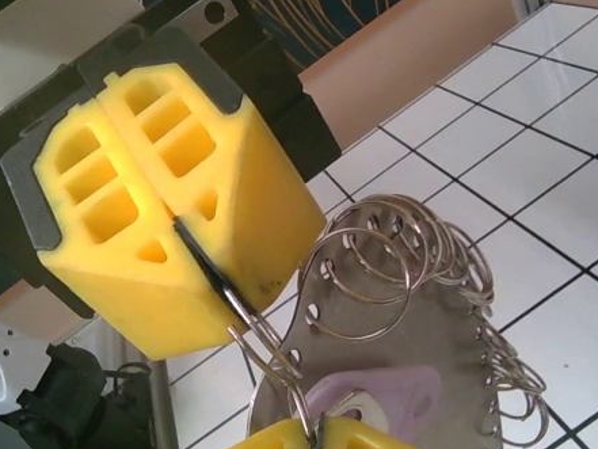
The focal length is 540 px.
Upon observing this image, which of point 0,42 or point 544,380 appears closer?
point 0,42

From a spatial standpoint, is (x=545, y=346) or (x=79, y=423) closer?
(x=545, y=346)

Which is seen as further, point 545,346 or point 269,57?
point 545,346

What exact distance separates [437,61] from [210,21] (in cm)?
72.2

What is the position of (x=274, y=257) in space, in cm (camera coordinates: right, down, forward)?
(-0.4, 0.6, 9.9)

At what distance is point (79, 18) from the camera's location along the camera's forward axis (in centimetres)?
14.6

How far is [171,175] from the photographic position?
4.00 inches

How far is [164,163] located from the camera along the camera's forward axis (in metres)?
0.10

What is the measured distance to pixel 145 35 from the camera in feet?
0.45

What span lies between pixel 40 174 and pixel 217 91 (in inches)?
1.66

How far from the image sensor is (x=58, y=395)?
1.548ft

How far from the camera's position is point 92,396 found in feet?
1.64

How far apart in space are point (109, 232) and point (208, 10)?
0.08 meters

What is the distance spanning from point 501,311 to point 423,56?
0.48 meters

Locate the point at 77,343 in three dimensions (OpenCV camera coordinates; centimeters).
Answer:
(-32.5, 17.6, 78.2)

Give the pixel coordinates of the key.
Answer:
(379, 400)

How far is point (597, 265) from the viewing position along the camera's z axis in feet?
1.40

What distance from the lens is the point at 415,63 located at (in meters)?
0.81
